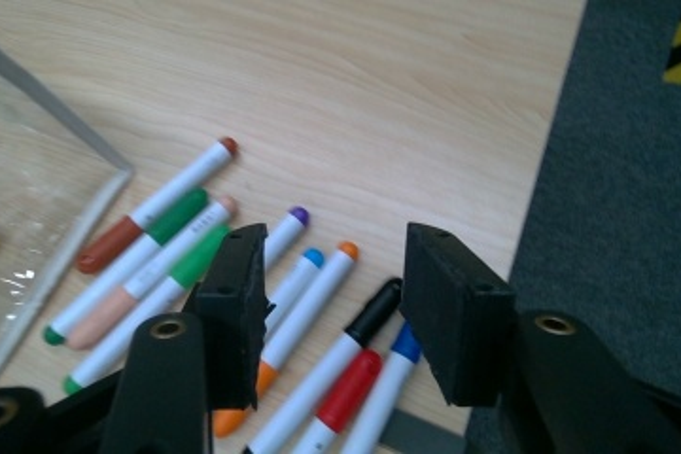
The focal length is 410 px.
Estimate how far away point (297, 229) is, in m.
0.266
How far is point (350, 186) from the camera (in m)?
0.285
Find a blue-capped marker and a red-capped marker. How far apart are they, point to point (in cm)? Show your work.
Blue-capped marker: at (401, 358), depth ≈ 23.1 cm
Red-capped marker: at (341, 403), depth ≈ 22.3 cm
Difference across the image ≈ 4.1 cm
Depth difference = 23.1 − 22.3 = 0.8 cm
Total distance = √(difference across the image² + depth difference²) = √(4.1² + 0.8²) = 4.2 cm
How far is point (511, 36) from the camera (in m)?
0.323
